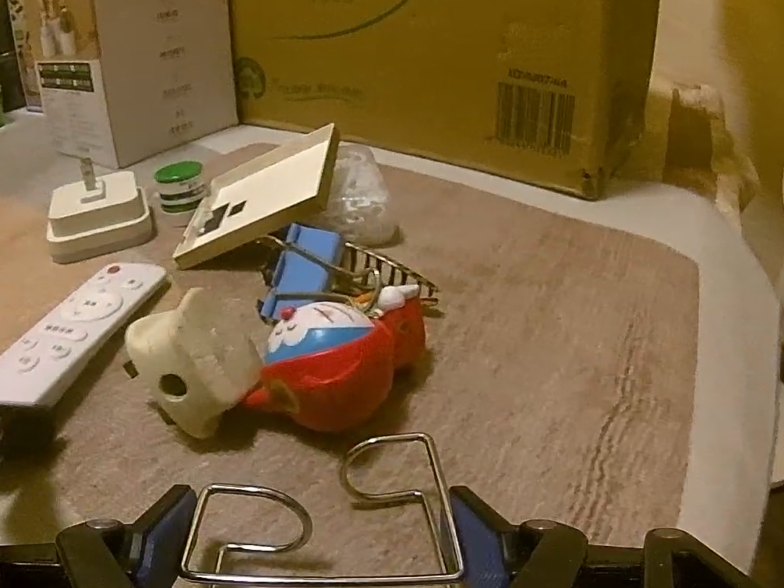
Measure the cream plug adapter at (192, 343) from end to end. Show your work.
Actual size ≈ 3.9 cm
Endpoints: (167, 310), (238, 403)
Apparent size = √((238 − 167)² + (403 − 310)²) = 117 px
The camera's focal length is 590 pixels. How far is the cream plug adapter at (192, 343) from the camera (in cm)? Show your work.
Distance from the camera = focal length × actual size / apparent size = 590 × 3.9 / 117 = 19.7 cm
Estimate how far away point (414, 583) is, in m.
0.156
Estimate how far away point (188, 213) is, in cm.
33.6
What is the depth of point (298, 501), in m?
0.185
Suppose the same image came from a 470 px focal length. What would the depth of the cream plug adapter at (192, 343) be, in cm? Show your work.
Distance from the camera = focal length × actual size / apparent size = 470 × 3.9 / 117 = 15.7 cm
